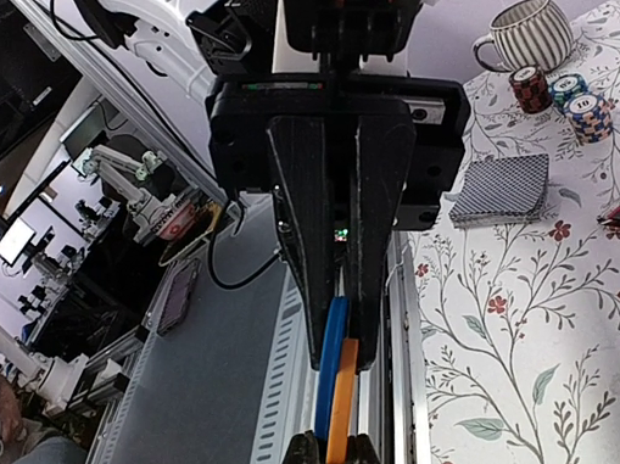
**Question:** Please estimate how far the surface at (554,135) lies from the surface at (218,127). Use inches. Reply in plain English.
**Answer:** Around 13.6 inches.

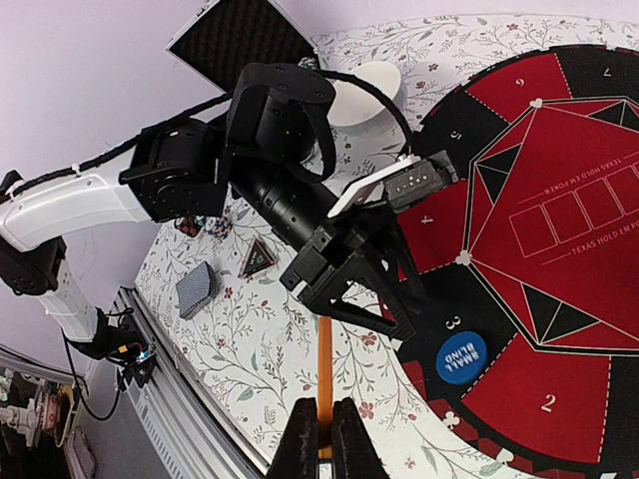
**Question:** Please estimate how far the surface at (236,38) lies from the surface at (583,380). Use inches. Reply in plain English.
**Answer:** Around 27.3 inches.

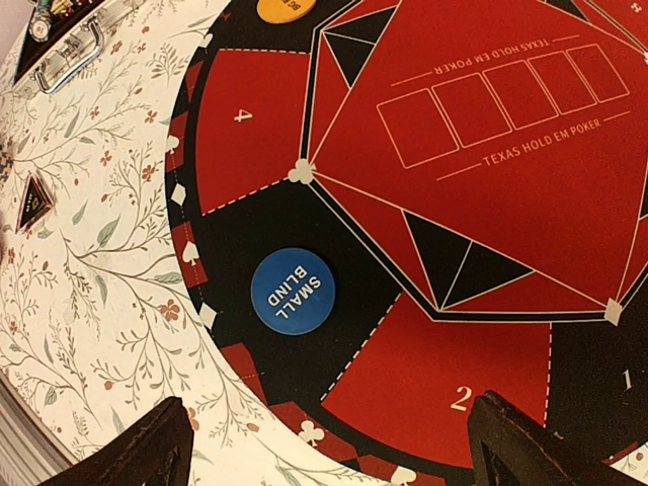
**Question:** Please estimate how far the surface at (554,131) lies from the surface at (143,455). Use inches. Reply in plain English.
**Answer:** Around 9.6 inches.

